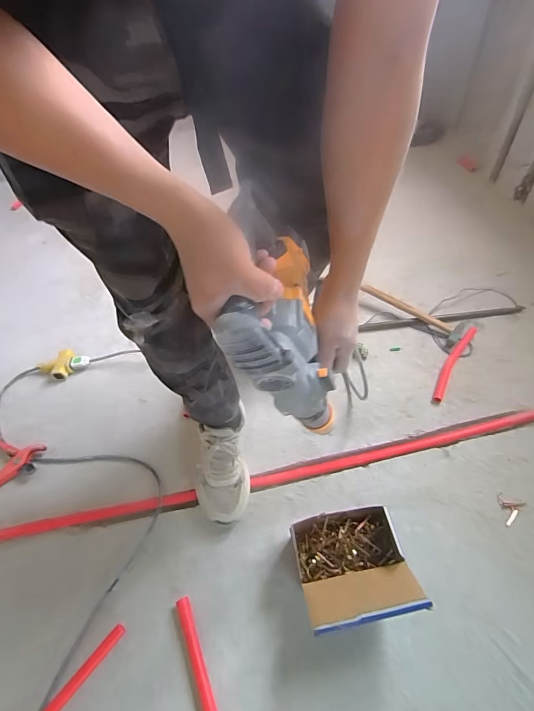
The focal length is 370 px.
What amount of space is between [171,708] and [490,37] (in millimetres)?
2218

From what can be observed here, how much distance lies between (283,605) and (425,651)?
0.239 metres

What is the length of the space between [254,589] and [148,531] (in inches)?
9.37

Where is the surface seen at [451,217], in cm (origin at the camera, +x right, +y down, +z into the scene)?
(84.1, -63.2, 169.8)

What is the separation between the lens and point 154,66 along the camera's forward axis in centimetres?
38.4

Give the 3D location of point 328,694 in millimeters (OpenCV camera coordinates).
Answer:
(97, 537, 588)

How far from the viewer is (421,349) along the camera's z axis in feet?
3.339

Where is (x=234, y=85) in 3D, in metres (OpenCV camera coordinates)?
(-0.037, -0.304, 0.418)

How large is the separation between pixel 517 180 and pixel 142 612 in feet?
5.965

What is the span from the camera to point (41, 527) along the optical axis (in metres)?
0.793

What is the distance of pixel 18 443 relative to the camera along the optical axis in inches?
35.29

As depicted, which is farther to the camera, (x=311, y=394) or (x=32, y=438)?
(x=32, y=438)

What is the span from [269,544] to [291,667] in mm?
191

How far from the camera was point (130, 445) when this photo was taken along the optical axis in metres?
0.901

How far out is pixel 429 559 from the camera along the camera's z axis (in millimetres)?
694

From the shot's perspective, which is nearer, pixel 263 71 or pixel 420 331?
pixel 263 71

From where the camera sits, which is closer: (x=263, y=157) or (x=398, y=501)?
(x=263, y=157)

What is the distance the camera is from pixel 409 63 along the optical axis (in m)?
0.320

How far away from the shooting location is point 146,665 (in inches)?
24.70

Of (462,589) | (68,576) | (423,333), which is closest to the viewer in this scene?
(462,589)

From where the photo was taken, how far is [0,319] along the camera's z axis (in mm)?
1306

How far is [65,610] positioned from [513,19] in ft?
7.244

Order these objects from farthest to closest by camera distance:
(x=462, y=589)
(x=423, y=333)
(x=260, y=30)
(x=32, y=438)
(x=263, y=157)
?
(x=423, y=333) > (x=32, y=438) > (x=462, y=589) > (x=263, y=157) > (x=260, y=30)
